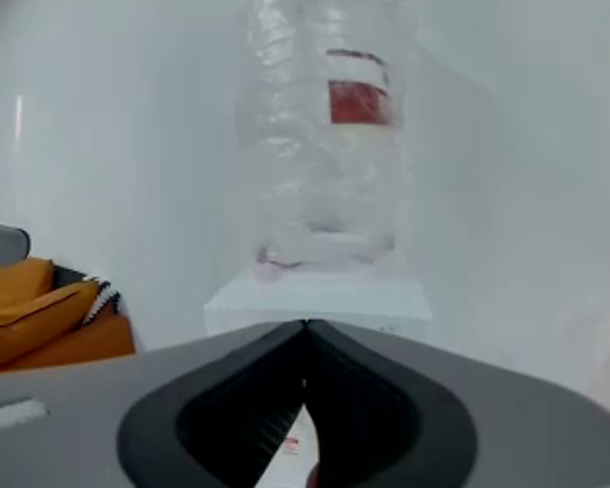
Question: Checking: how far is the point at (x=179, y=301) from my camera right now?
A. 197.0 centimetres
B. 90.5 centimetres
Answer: B. 90.5 centimetres

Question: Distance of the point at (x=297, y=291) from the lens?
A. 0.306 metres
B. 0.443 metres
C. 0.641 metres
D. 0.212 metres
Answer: B. 0.443 metres

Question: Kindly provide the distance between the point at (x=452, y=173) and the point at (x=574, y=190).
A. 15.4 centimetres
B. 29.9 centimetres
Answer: B. 29.9 centimetres

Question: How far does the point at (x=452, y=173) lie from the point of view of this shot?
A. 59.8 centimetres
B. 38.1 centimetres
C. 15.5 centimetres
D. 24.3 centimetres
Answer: A. 59.8 centimetres

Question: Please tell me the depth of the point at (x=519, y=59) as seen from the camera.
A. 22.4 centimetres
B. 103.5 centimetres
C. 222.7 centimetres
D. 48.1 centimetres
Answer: D. 48.1 centimetres

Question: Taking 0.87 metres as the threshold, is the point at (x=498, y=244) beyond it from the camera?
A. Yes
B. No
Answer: B. No

